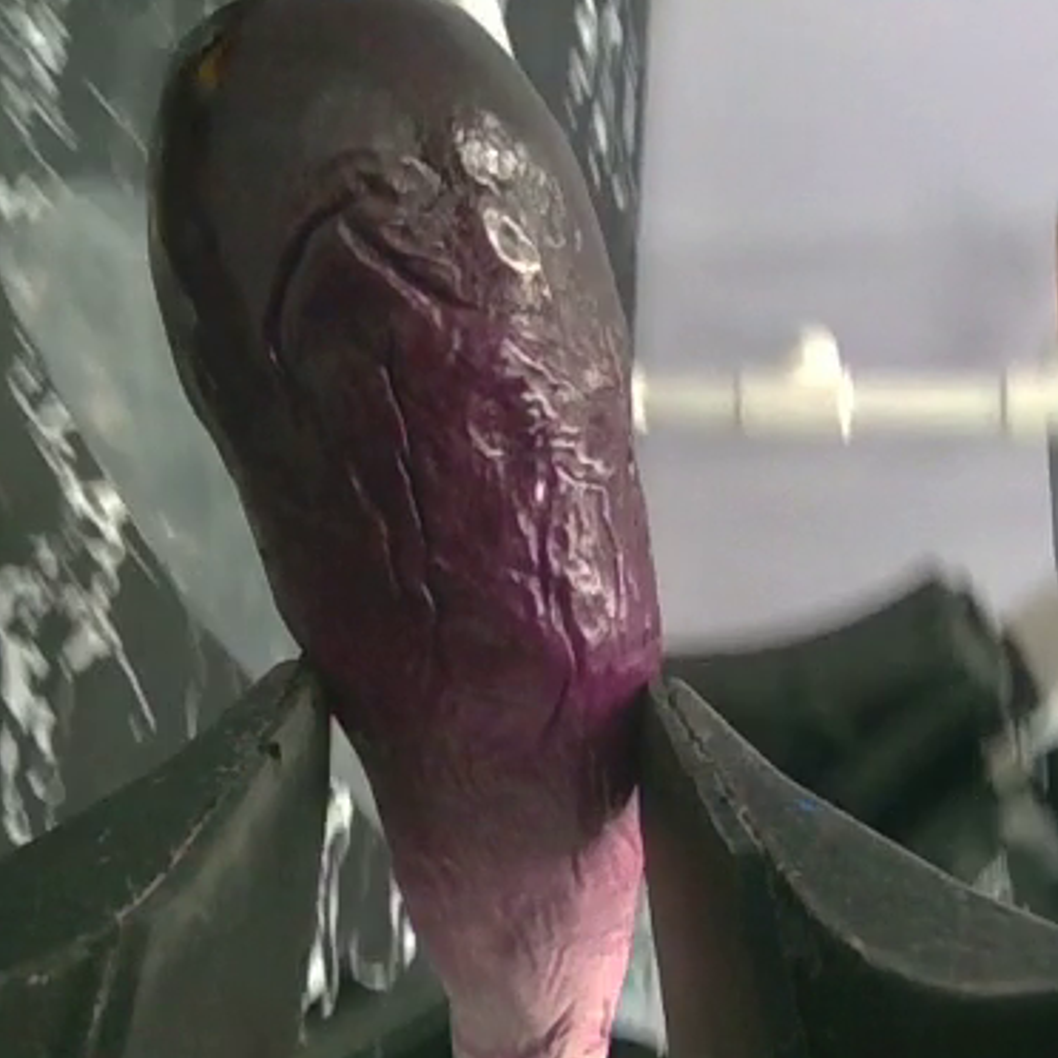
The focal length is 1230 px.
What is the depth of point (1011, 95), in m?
0.82
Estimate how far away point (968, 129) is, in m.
0.83
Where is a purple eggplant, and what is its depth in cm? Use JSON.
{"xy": [382, 268], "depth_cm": 11.1}
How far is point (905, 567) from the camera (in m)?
0.84
